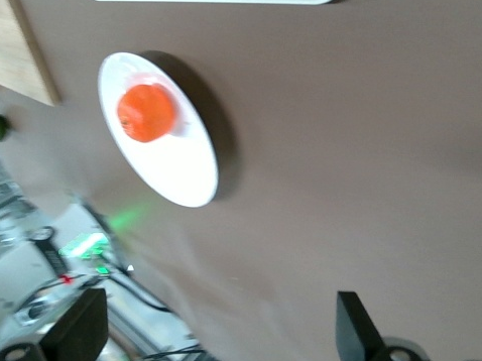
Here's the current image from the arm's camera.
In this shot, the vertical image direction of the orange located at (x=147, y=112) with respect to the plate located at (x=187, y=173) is up.
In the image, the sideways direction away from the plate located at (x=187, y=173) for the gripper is right.
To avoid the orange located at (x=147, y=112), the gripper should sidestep right.
